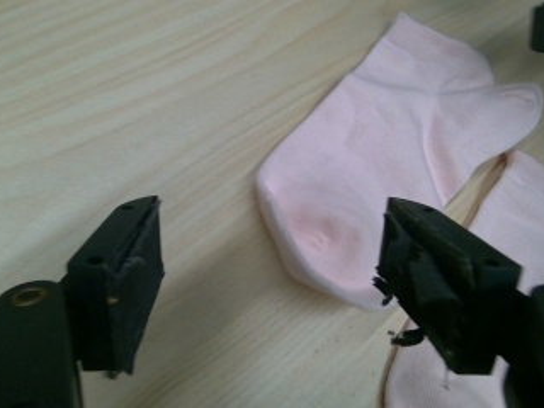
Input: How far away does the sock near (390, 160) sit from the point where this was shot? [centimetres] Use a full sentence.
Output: The camera is separated from the sock near (390, 160) by 18.5 centimetres.
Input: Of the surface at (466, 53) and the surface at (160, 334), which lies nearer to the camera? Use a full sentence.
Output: Depth-wise, of the surface at (466, 53) and the surface at (160, 334), the nearer is the surface at (160, 334).
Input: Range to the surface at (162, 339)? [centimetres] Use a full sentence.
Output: The distance between the lens and the surface at (162, 339) is 12.7 centimetres.
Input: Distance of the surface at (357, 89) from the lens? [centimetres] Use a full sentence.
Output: The camera is separated from the surface at (357, 89) by 19.3 centimetres.
